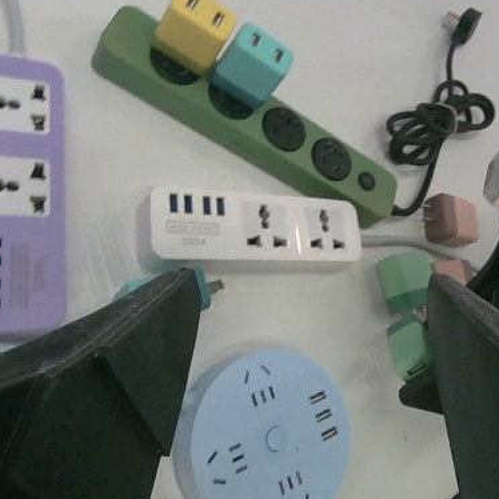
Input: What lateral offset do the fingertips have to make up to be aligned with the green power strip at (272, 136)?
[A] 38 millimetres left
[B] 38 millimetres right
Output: A
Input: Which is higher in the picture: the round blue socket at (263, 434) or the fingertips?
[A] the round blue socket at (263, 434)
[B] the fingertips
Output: B
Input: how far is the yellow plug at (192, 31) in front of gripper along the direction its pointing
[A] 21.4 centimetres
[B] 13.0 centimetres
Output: A
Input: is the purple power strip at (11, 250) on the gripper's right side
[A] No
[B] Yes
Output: A
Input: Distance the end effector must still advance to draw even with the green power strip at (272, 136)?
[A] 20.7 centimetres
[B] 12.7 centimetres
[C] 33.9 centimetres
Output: A
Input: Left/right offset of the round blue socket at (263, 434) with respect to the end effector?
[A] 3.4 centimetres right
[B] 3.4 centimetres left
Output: B
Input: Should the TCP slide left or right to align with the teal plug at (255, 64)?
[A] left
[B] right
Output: A
